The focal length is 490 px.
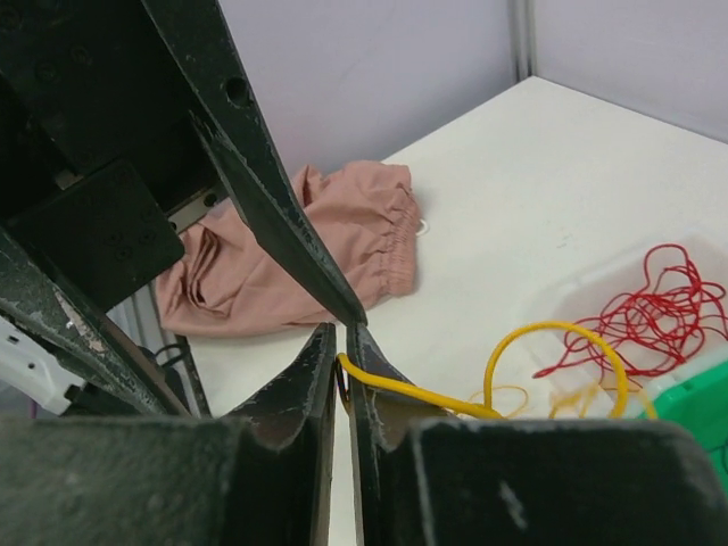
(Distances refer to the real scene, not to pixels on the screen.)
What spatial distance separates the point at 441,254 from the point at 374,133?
29.7 centimetres

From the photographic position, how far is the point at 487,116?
816 millimetres

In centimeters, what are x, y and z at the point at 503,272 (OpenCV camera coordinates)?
(16.2, -0.1, 58.1)

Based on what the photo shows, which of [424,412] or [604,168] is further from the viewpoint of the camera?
[604,168]

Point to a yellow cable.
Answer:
(399, 390)

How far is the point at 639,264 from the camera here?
45.0 cm

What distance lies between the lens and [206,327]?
2.021 feet

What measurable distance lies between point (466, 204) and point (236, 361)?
370mm

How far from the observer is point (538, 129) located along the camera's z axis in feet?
2.467

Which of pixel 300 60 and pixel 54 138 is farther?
pixel 300 60

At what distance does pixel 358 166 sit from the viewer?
0.672 m

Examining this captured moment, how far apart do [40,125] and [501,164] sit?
2.171ft

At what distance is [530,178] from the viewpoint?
0.681 metres

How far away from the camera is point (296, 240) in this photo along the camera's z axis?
5.84 inches

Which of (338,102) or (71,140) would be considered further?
(338,102)

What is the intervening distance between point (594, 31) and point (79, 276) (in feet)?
2.601

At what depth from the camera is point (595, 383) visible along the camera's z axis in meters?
0.413

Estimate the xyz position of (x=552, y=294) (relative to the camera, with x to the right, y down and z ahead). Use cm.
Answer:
(20.4, 2.3, 54.0)
